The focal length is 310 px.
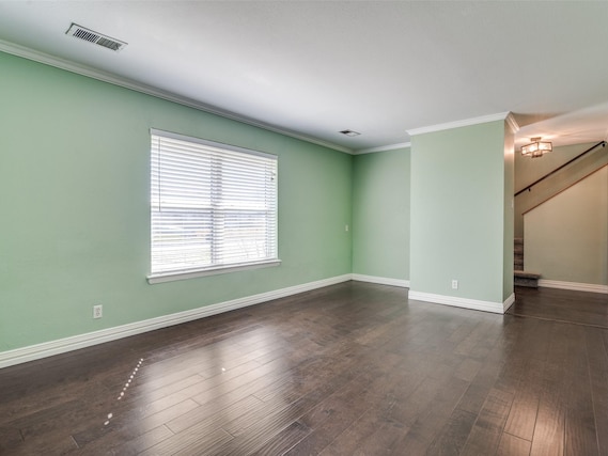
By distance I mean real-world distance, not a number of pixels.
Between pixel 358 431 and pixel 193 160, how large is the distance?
333cm

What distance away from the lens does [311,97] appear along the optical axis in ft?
12.1

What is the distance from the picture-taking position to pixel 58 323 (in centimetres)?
285

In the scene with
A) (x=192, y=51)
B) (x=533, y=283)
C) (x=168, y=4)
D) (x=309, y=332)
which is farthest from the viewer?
(x=533, y=283)

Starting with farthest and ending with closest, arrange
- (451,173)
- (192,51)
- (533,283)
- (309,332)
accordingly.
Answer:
(533,283) → (451,173) → (309,332) → (192,51)

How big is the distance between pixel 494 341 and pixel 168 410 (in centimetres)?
312

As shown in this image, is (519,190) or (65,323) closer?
(65,323)

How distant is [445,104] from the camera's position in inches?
152

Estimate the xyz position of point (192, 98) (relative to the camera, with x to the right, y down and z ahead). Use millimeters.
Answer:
(-1320, -1534, 3716)

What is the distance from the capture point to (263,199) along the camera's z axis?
4795 millimetres

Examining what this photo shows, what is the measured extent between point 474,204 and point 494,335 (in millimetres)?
1848

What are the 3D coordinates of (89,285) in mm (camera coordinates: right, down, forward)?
(-2094, 562, 3036)

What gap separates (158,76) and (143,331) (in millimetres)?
2685

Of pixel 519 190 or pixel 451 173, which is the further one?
pixel 519 190

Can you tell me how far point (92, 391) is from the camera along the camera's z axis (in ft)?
7.39

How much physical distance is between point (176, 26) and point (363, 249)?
5.08 metres

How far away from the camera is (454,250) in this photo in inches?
183

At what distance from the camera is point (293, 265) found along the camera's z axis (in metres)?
5.31

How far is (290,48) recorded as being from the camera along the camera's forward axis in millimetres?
2615

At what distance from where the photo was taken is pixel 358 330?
11.8ft

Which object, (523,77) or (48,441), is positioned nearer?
(48,441)

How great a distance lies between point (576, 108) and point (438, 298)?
3007 millimetres

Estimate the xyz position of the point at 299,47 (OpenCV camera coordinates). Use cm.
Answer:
(-4, -149, 260)
